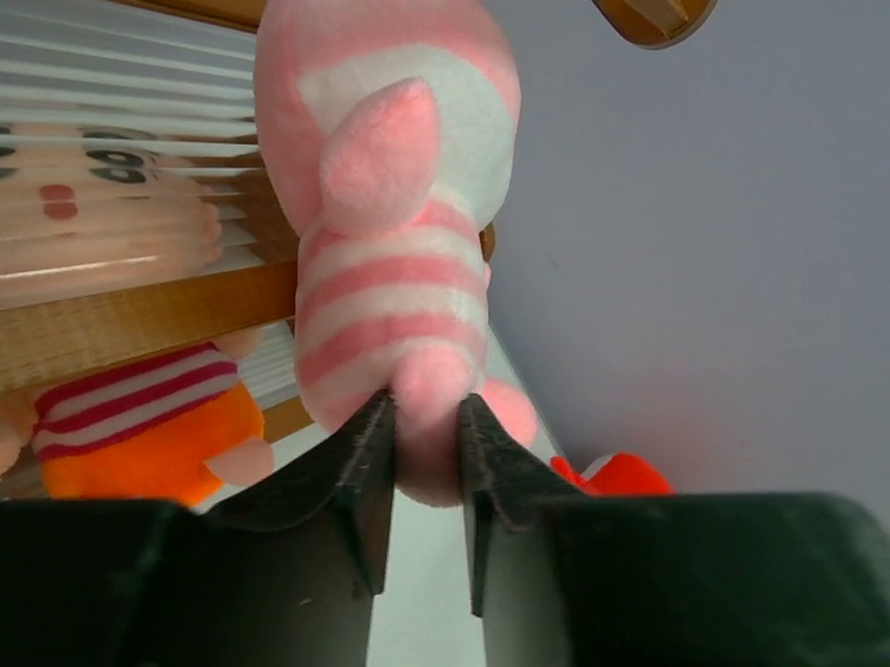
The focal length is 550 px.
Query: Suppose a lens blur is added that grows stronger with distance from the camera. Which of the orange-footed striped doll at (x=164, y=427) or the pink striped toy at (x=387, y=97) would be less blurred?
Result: the pink striped toy
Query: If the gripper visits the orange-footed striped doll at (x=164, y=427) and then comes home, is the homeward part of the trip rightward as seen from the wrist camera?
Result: yes
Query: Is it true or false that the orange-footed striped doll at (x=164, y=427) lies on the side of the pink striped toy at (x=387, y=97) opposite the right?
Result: true
